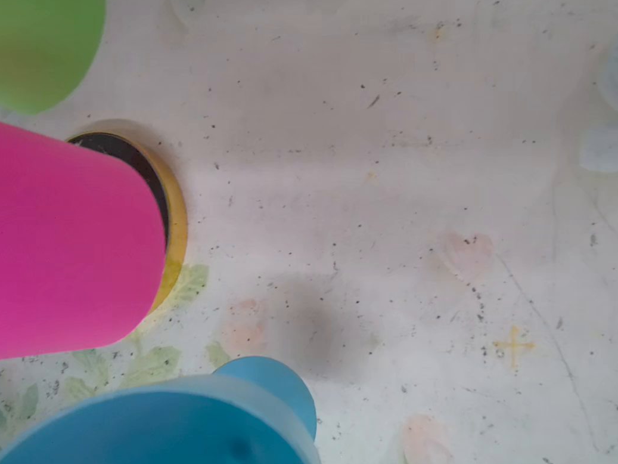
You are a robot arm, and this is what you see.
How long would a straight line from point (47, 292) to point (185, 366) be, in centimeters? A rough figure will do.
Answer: roughly 21 cm
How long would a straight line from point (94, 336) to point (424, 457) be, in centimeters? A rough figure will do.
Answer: roughly 23 cm
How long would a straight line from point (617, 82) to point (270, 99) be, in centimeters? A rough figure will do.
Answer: roughly 24 cm
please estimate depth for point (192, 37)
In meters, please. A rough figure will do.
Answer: roughly 0.36 m
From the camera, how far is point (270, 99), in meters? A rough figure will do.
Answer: roughly 0.33 m
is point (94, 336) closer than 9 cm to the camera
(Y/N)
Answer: N
